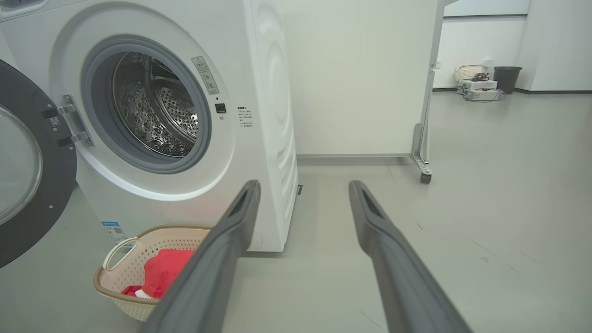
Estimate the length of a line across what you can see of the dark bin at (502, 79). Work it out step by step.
Physical size ≈ 27.8 cm
Edge pixels: (493, 79), (516, 80)
Size in the image = √((516 − 493)² + (80 − 79)²) = 23 px
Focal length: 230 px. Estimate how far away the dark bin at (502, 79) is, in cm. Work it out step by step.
Distance = focal length × physical size ÷ size in the image = 230 × 27.8 ÷ 23 = 278.0 cm
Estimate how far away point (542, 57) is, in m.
2.479
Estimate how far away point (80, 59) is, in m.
0.499
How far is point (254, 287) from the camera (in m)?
0.636
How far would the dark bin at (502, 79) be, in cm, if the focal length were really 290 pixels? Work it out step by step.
Distance = focal length × physical size ÷ size in the image = 290 × 27.8 ÷ 23 = 350.5 cm
